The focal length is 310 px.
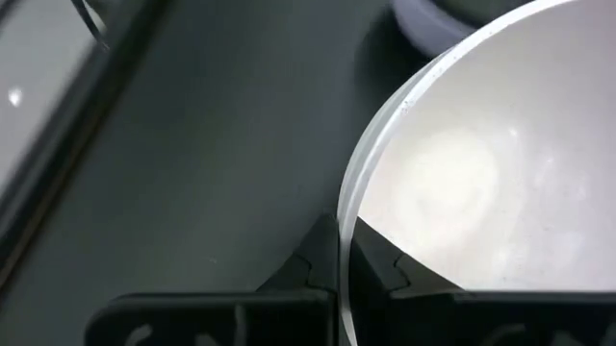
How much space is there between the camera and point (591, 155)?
13.1 cm

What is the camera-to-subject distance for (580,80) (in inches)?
4.74

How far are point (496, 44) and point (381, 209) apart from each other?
7.2 cm

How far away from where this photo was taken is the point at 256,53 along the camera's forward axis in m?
0.298

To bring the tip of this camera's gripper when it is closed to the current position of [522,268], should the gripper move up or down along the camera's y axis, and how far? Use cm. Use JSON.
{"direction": "down", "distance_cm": 2.5}

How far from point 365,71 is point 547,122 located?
193 mm

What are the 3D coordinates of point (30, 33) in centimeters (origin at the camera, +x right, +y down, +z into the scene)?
(-26.2, -13.4, 28.9)

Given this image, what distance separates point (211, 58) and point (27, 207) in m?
0.194

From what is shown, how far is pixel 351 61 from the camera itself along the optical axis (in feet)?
0.990

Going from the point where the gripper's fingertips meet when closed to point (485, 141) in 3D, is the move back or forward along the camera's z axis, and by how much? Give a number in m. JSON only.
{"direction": "forward", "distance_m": 0.025}

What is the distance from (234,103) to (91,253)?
17.0 centimetres

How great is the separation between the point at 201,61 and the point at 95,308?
226mm

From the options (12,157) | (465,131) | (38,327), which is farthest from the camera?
(12,157)

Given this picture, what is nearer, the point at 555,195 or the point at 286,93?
the point at 555,195

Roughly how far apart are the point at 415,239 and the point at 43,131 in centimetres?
29.6

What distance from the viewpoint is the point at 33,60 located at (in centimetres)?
28.3

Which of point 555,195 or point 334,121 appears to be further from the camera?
point 334,121

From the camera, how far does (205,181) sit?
26.5cm

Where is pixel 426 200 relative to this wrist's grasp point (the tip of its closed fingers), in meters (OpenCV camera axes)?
(0.041, -0.008, 0.028)

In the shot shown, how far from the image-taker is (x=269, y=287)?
60mm

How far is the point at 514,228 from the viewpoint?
0.474ft

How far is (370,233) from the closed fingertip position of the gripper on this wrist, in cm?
2.4

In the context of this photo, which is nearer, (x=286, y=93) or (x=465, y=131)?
(x=465, y=131)

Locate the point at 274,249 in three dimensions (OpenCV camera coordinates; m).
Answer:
(-0.029, 0.060, 0.255)

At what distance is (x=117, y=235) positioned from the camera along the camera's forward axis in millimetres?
250

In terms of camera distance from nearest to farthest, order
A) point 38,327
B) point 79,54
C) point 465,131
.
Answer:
point 465,131, point 38,327, point 79,54

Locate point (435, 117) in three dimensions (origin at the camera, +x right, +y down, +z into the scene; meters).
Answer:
(0.050, -0.023, 0.123)
